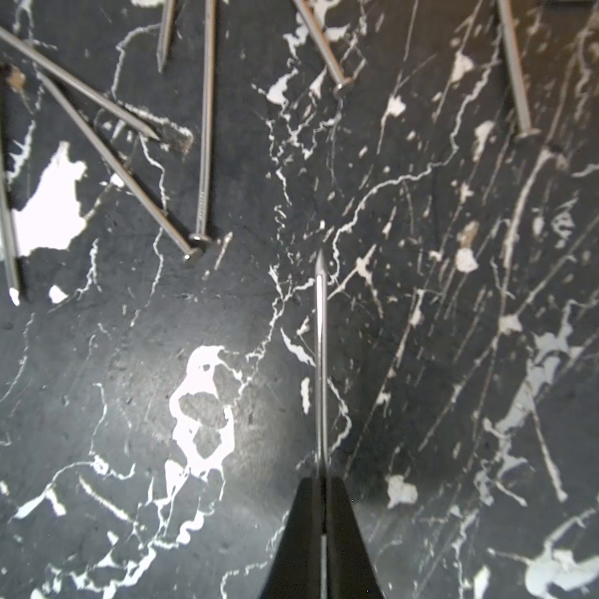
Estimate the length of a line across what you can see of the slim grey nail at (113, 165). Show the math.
Physical span ≈ 7.4 cm
Opposite edges: (42, 82), (194, 258)
Apparent span = sqrt((194 - 42)^2 + (258 - 82)^2) = 233 px
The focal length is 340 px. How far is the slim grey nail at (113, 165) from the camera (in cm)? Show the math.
Depth = focal length * physical span / apparent span = 340 * 7.4 / 233 = 10.8 cm
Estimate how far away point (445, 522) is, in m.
0.112
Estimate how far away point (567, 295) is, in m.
0.104
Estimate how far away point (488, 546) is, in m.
0.111
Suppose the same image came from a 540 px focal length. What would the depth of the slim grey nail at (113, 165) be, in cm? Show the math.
Depth = focal length * physical span / apparent span = 540 * 7.4 / 233 = 17.2 cm
